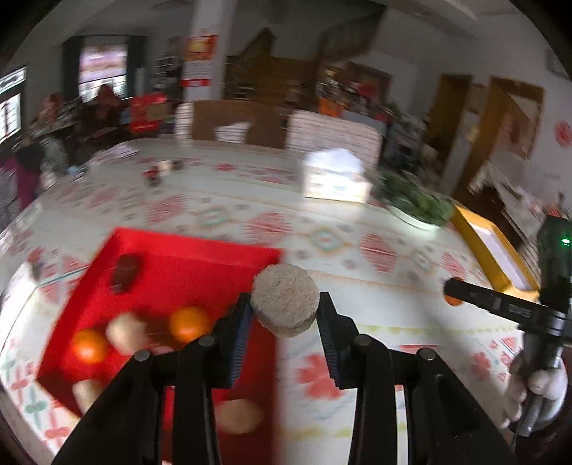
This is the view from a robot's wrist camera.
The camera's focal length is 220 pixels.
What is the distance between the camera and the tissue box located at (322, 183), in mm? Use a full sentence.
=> Along the camera's viewing axis, the tissue box located at (322, 183) is 408 mm out.
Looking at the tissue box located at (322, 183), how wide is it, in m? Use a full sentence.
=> For the tissue box located at (322, 183), the width is 0.055 m.
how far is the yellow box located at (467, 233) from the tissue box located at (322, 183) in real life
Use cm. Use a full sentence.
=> Taking depth into account, the tissue box located at (322, 183) and the yellow box located at (467, 233) are 41.0 cm apart.
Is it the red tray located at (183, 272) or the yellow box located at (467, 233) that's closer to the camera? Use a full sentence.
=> Comparing the red tray located at (183, 272) and the yellow box located at (467, 233), the smaller distance from the camera belongs to the red tray.
